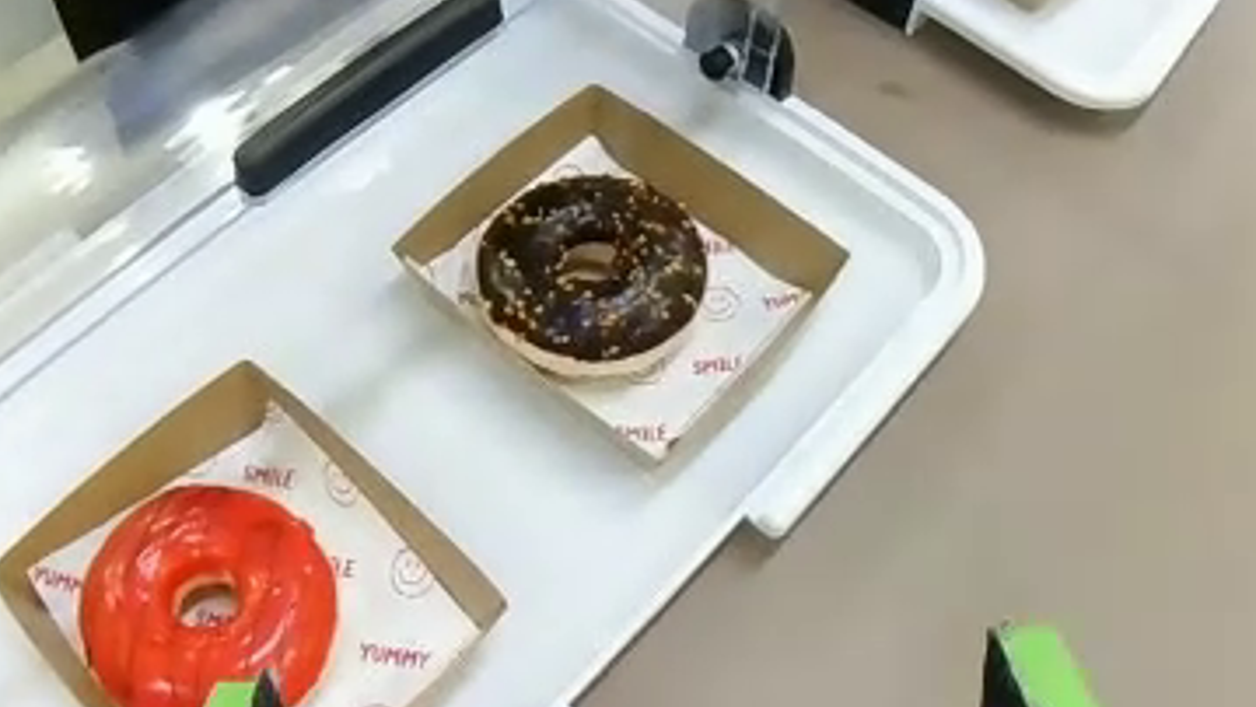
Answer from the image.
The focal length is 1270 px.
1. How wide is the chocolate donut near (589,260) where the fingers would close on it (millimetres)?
Roughly 90 mm.
